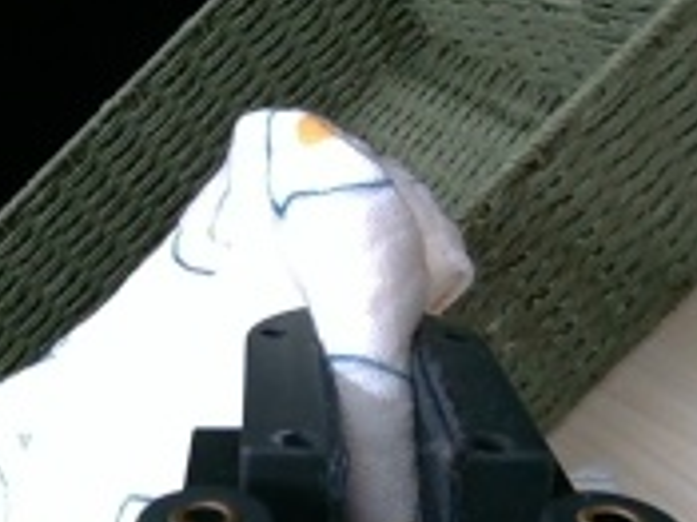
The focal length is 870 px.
Comparing how far the surface at 25,344 and the basket located at 623,77 are from the camera, the nearer is the basket located at 623,77.
In this image, the depth of the surface at 675,105 is roughly 31.8 cm.
Given the surface at 487,460 and the surface at 563,53, the farther one from the lens is the surface at 563,53.
Taking the surface at 149,404 as the reference, the surface at 141,193 is farther away by 35.0 cm.
Measured from the camera, the surface at 456,464 is 7.7 cm away.
